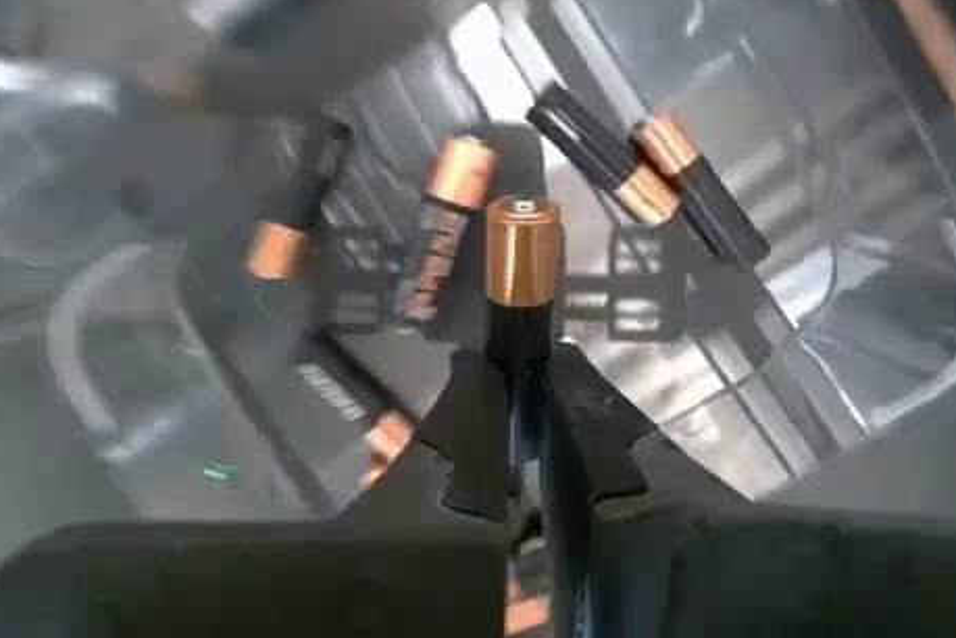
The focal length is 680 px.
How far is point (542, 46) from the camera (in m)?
0.171
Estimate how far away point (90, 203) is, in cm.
18.5
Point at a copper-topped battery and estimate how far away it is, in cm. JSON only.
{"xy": [517, 286], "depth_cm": 9.6}
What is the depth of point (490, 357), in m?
0.102
